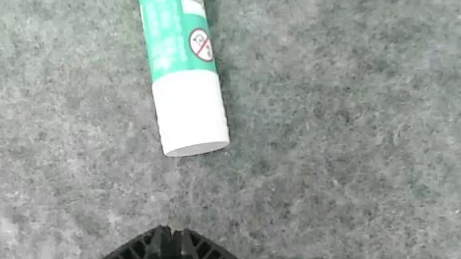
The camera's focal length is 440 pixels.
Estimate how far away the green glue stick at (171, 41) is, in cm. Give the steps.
Physical size ≈ 1.9 cm
Edges: (146, 46), (210, 35)
Size in pixels = √((210 − 146)² + (46 − 35)²) = 65 px
Depth = focal length × physical size / size in pixels = 440 × 1.9 / 65 = 12.9 cm
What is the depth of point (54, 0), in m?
0.150
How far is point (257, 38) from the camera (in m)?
0.145
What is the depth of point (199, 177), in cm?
14.0
